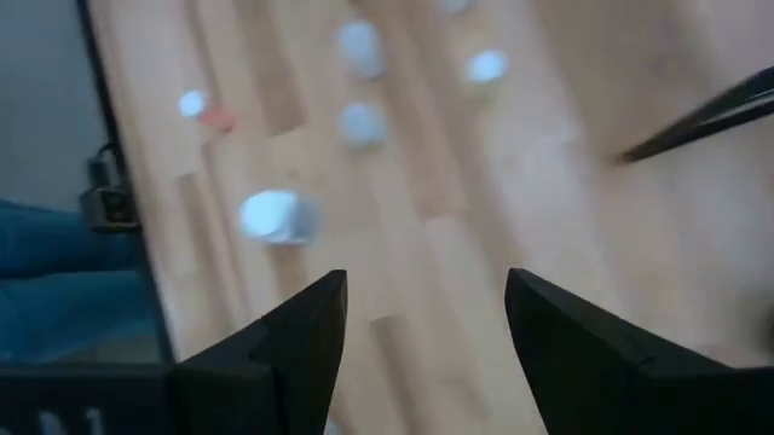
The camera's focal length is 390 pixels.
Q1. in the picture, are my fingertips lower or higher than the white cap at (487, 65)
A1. Lower.

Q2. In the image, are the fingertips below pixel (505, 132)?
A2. Yes.

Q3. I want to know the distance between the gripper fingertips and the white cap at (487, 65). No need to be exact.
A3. 285 mm.

